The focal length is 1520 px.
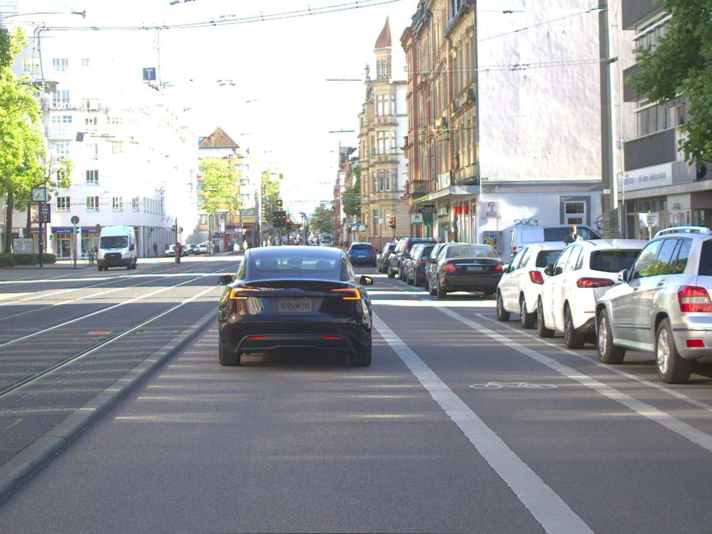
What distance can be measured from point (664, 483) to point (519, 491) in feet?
3.41

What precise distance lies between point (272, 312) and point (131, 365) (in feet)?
5.93

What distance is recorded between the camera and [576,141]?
7116cm

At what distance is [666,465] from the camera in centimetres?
1057

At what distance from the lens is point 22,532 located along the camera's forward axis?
26.9ft

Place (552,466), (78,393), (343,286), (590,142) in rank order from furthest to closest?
(590,142), (343,286), (78,393), (552,466)

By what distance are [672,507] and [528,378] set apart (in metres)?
7.93

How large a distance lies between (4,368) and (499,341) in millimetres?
7732

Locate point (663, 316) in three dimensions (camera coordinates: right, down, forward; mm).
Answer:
(3398, 542, 16938)

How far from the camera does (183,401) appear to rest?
47.7 ft

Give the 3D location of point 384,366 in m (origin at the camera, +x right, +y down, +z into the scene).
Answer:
(0.33, 1.17, 17.97)

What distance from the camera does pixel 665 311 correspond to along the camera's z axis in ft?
54.8

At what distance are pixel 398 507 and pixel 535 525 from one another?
955mm

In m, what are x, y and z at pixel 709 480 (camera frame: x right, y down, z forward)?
(2.29, 1.37, 9.90)

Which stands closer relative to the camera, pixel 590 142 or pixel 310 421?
pixel 310 421

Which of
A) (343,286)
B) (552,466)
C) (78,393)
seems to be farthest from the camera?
(343,286)

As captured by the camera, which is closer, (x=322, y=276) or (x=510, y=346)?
(x=322, y=276)

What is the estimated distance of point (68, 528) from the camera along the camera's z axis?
27.6ft

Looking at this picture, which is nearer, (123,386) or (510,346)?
(123,386)

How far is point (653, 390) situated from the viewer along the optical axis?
50.8 feet

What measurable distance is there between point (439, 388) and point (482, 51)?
61.1 metres

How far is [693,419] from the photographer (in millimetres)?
13144

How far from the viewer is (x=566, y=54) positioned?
233 ft
